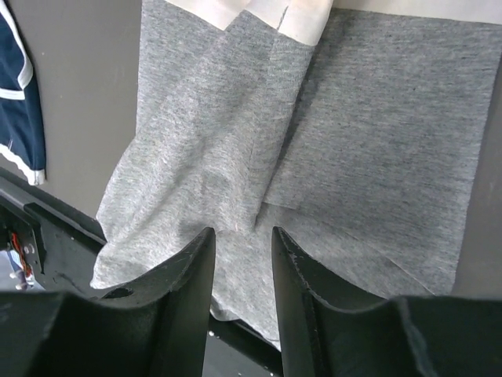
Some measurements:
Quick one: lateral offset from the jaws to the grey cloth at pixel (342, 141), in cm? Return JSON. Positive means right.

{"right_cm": 4.2}

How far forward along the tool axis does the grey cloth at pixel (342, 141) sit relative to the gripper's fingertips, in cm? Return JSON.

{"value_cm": 1.9}

